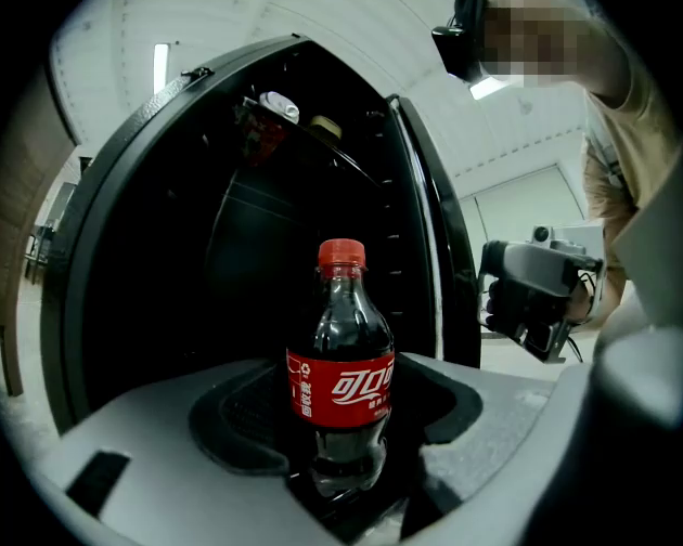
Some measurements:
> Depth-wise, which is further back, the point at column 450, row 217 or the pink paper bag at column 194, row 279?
Not in this picture.
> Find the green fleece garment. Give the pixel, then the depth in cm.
Green fleece garment not visible.
